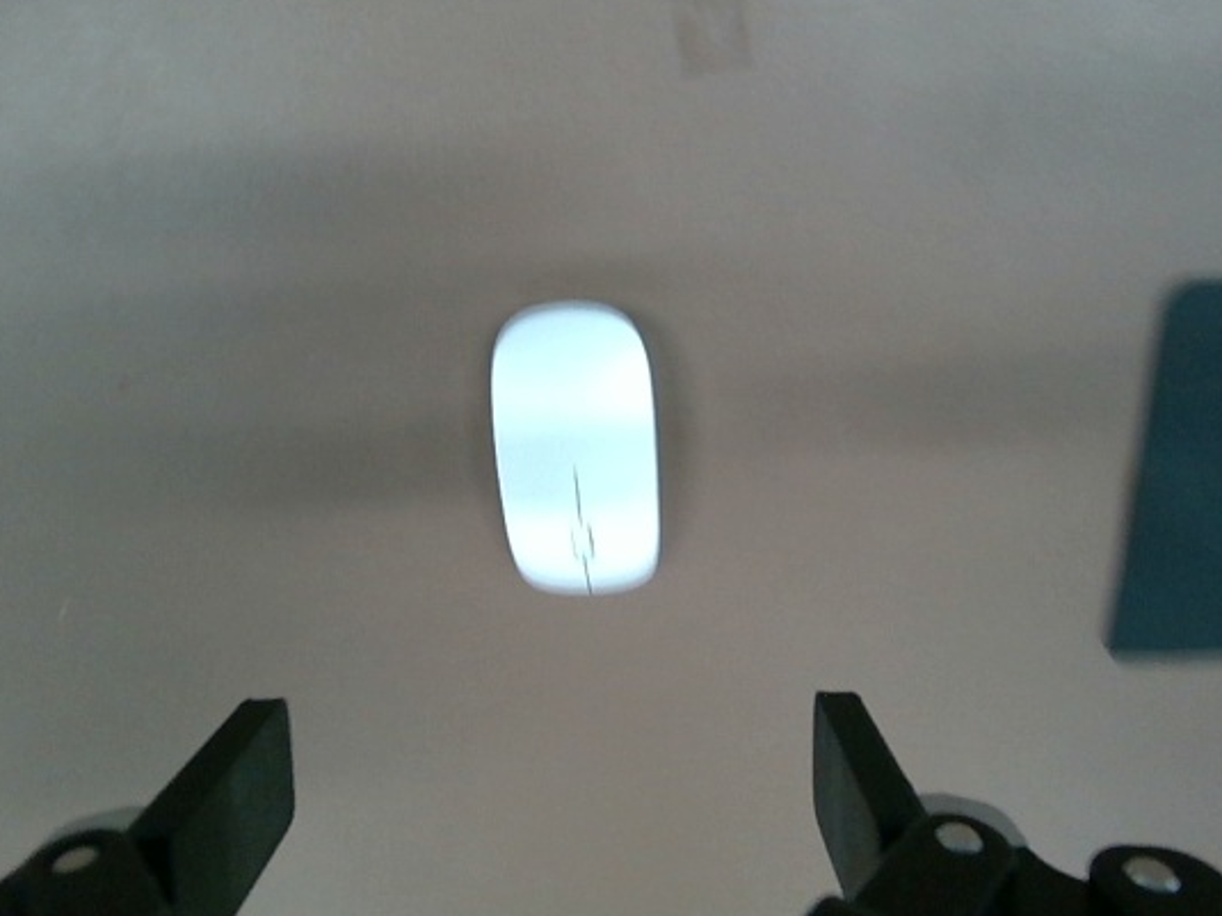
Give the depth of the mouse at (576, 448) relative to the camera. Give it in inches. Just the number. 12.7
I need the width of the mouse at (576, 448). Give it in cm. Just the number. 5.9
